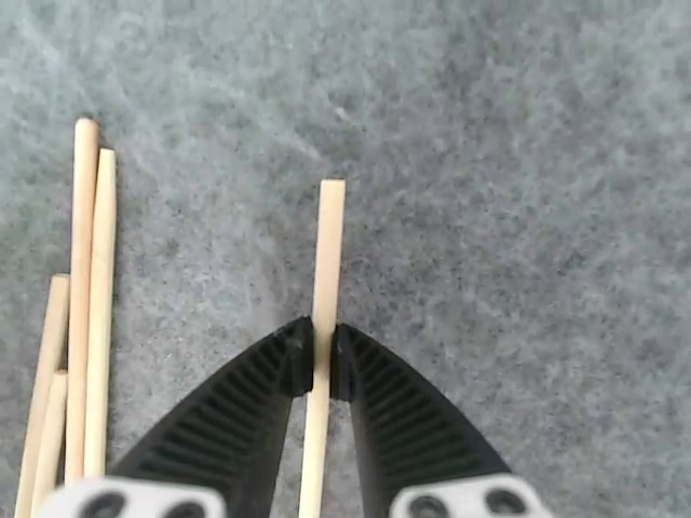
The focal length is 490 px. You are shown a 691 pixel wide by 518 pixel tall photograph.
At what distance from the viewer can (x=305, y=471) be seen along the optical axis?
5.26 inches

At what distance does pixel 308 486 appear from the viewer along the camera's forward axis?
0.135 meters

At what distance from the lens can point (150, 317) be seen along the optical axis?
141 mm

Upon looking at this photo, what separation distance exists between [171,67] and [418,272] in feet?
0.278

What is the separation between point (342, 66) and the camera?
4.85 inches

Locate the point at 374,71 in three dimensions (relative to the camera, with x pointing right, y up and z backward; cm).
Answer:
(0.8, 4.6, -12.2)

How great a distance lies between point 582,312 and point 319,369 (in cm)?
6.8

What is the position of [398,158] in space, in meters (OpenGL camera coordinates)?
(0.015, 0.024, -0.124)

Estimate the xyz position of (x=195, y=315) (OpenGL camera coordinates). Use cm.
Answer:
(-4.1, -1.7, -13.9)

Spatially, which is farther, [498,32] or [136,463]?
[498,32]

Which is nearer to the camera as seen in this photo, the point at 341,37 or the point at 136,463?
the point at 136,463

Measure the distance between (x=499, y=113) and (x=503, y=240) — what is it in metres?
0.031

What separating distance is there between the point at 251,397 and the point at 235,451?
1.3 centimetres

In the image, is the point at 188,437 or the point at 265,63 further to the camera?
the point at 265,63

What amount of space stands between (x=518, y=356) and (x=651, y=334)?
0.105ft

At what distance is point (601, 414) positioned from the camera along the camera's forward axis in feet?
0.411

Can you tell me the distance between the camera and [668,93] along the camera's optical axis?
0.370ft

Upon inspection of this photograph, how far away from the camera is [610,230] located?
0.119 meters

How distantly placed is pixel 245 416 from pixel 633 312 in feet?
0.313

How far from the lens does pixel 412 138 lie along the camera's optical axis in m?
0.123

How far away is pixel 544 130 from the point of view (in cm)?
11.8
